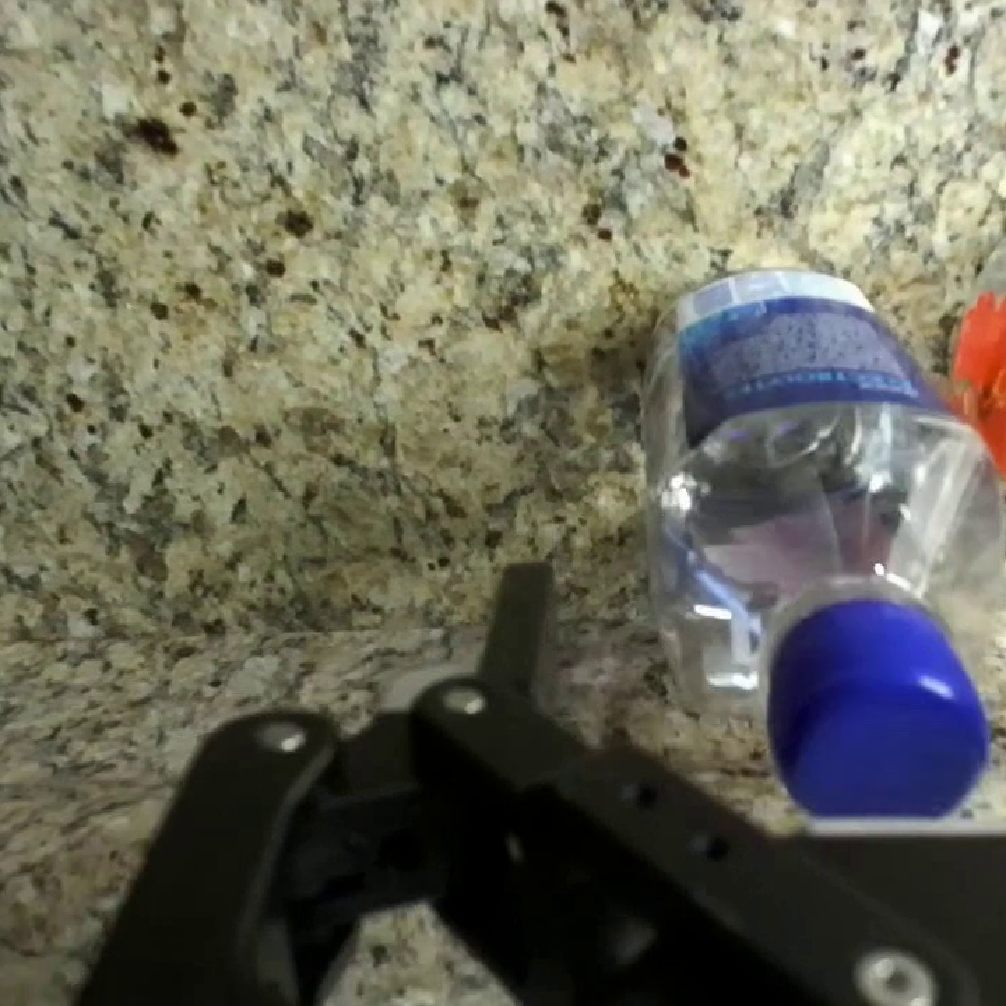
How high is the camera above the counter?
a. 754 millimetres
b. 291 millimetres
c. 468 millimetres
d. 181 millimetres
b.
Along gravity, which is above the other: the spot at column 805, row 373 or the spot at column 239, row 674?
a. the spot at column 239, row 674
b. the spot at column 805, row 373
b.
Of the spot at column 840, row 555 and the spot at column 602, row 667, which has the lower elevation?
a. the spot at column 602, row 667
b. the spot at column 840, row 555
a.
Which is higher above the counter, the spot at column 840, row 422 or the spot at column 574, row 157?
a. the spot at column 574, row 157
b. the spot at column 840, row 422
b.
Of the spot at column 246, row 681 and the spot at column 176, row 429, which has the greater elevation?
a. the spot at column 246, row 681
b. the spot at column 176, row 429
a.
